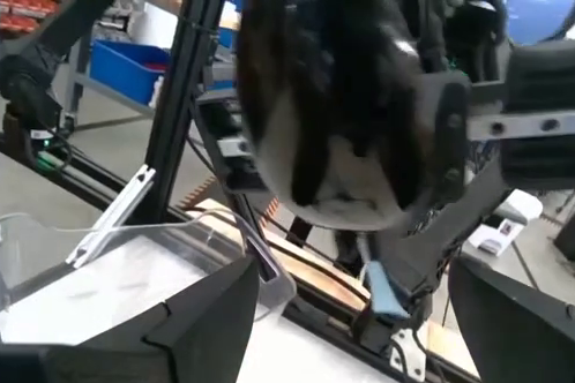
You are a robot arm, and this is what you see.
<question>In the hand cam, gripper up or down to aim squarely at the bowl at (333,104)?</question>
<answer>Camera frame says up.</answer>
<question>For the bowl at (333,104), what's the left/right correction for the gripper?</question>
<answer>From here, 8 mm to the left.</answer>
